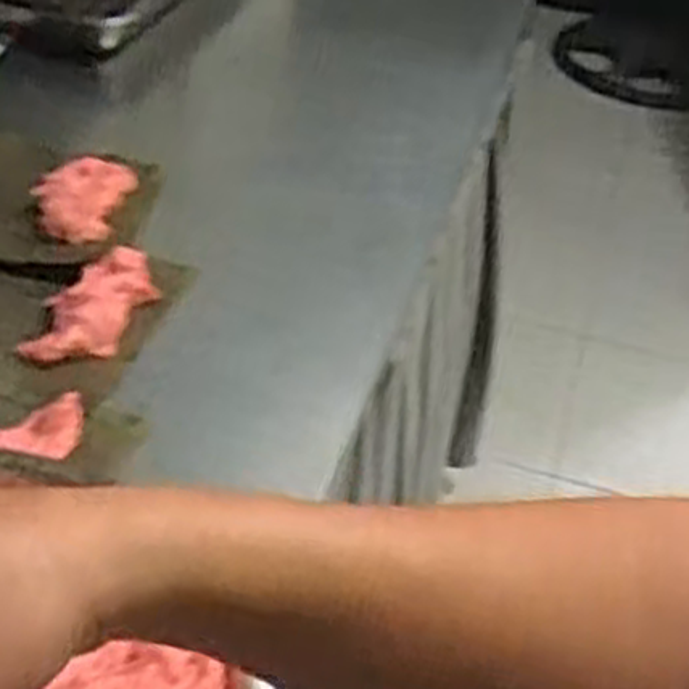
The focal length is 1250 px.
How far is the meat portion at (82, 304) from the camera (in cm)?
90.8
